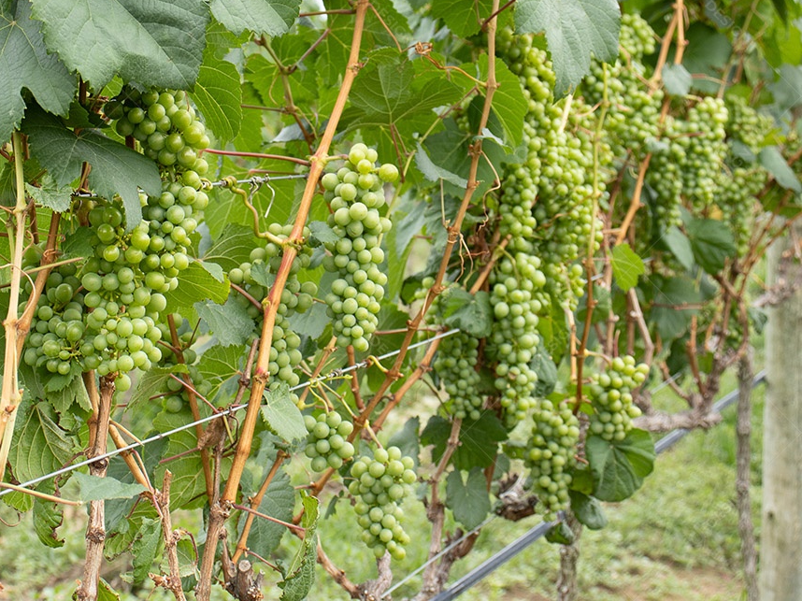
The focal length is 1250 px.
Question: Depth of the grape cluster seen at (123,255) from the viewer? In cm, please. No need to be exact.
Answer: Approximately 84 cm.

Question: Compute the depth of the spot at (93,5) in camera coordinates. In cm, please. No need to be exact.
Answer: Approximately 78 cm.

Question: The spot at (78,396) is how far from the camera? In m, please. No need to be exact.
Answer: Approximately 0.87 m.

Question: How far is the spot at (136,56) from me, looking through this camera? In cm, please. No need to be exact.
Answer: Approximately 77 cm.

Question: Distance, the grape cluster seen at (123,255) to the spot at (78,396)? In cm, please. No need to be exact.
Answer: Approximately 11 cm.

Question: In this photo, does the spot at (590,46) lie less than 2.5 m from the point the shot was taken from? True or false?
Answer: True.

